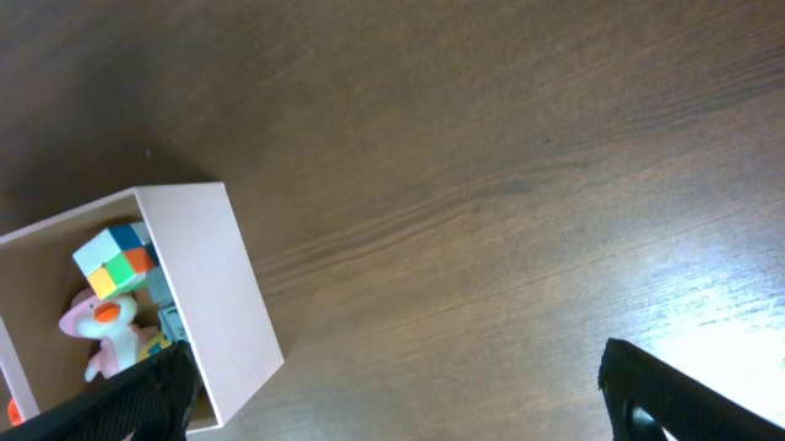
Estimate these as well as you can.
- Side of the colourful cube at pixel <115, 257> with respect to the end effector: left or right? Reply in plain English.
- To grasp the colourful cube at pixel <115, 257>, the jaws have to slide left.
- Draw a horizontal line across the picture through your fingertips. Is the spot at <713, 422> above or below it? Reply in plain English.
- In the picture, the spot at <713, 422> is below the fingertips.
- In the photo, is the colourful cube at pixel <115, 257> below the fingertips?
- No.
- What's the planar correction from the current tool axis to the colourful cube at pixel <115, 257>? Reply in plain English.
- To line the gripper up with the colourful cube at pixel <115, 257> in its own frame, it should move 24.5 cm to the left and 10.6 cm down.
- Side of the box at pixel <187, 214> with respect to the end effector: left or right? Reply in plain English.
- To grasp the box at pixel <187, 214>, the jaws have to slide left.
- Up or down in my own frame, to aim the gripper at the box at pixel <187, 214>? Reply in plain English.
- For pointing at the box at pixel <187, 214>, the required vertical shift in the tool frame is down.
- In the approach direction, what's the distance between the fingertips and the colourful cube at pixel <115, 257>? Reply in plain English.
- Moving straight along its axis, the tool tip reaches the level of the colourful cube at pixel <115, 257> after 23.1 cm.
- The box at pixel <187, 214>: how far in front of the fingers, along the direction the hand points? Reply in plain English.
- The forward offset of the box at pixel <187, 214> from the gripper's fingertips along the gripper's axis is 23.2 cm.
